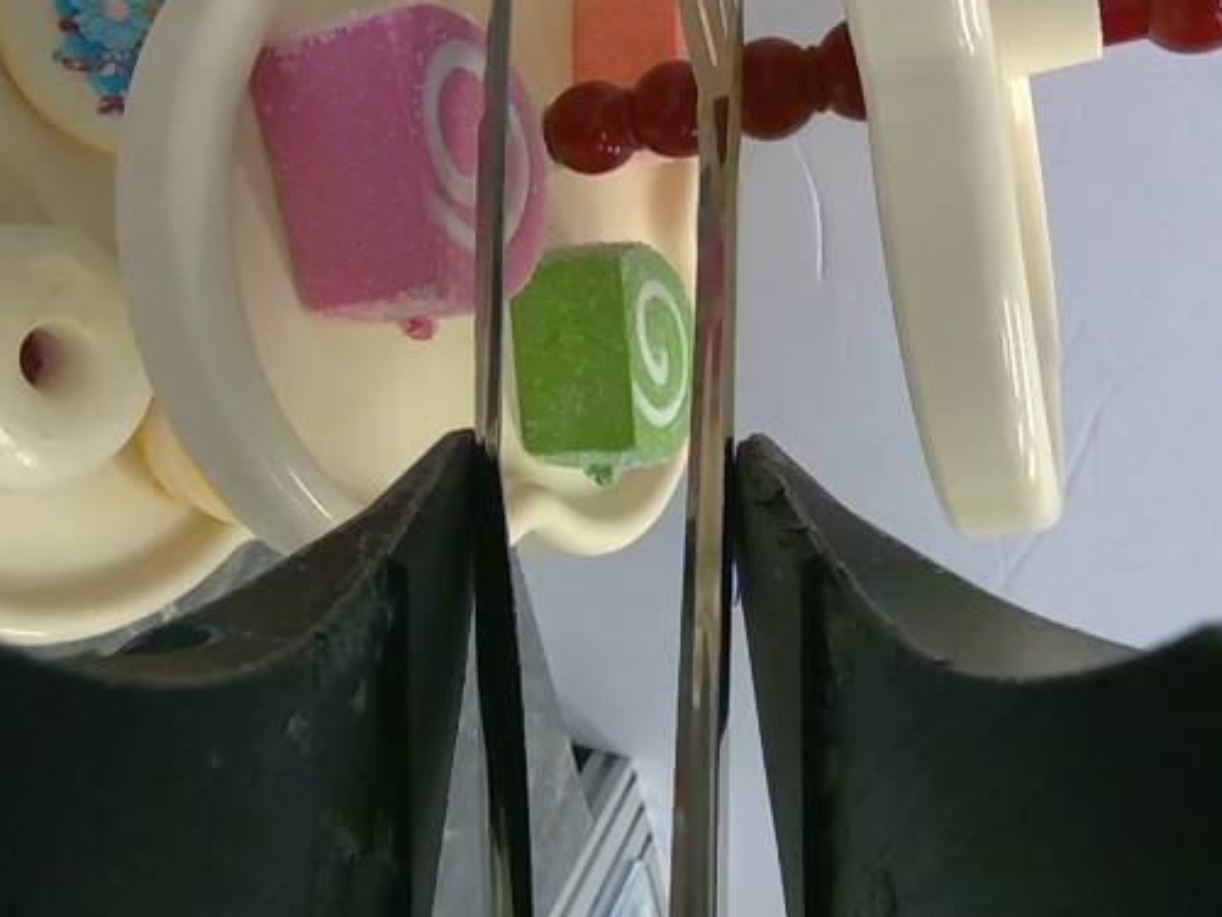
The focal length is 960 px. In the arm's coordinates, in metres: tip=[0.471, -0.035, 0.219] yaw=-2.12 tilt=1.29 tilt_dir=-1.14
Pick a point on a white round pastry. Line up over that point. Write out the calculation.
White round pastry: at (6, 376)
Where the gripper would land: (308, 446)
Offset right in the image ≈ 0.006 m (measured in the arm's xy plane; from this camera angle, the point appears left of the landing spot)
Offset up in the image ≈ 0.014 m
Image right, in the arm's axes = (cos(yaw), sin(yaw)) = (cos(-2.12), sin(-2.12)) = (-0.522, -0.853)
Image up, in the arm's axes = (-sin(yaw), cos(yaw)) = (0.853, -0.522)
Move = offset right × image right + offset up × image up = 0.006 × (-0.522, -0.853) + 0.014 × (0.853, -0.522) = (0.009, -0.012) m
New position = tip + move = (0.471, -0.035) + (0.009, -0.012) = (0.480, -0.047) m
Length of the move = √(0.009² + (-0.012)²) = 0.015 m
Lined up before the move (within 0.02 m)? 0.015 < 0.02, so yes
